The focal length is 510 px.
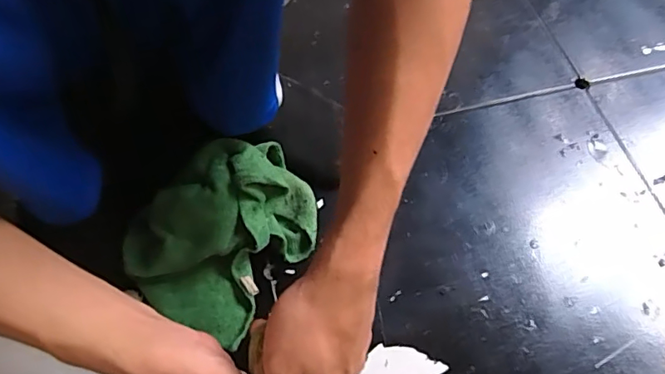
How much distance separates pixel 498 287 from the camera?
0.496 metres

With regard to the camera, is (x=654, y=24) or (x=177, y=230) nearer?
(x=177, y=230)

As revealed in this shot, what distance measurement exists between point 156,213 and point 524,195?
0.380m

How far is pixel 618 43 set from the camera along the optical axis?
2.226 ft

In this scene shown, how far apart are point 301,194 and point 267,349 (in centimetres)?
22.0

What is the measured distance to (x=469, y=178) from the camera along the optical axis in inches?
21.91

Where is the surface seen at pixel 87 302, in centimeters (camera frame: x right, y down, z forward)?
(-16.0, 7.5, 33.2)

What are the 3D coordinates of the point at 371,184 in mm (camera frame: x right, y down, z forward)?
(23, -2, 305)

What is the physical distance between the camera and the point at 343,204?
313mm

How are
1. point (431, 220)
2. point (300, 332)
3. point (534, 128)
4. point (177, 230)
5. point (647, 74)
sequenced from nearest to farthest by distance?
point (300, 332)
point (177, 230)
point (431, 220)
point (534, 128)
point (647, 74)

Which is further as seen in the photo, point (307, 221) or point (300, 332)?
point (307, 221)

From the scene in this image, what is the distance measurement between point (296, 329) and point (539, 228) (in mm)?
329

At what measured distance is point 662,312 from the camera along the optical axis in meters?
0.479

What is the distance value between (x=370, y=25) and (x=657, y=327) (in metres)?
0.396

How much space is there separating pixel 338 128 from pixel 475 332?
0.832 ft

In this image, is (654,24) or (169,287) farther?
(654,24)

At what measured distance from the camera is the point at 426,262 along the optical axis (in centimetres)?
50.1

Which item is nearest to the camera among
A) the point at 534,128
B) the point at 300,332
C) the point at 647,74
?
the point at 300,332

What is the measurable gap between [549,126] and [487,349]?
274mm

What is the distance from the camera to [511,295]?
0.492 meters

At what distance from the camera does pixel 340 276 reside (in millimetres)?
307

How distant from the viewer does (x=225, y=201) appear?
1.543 feet

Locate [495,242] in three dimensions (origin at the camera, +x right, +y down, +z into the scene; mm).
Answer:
(167, 57, 522)
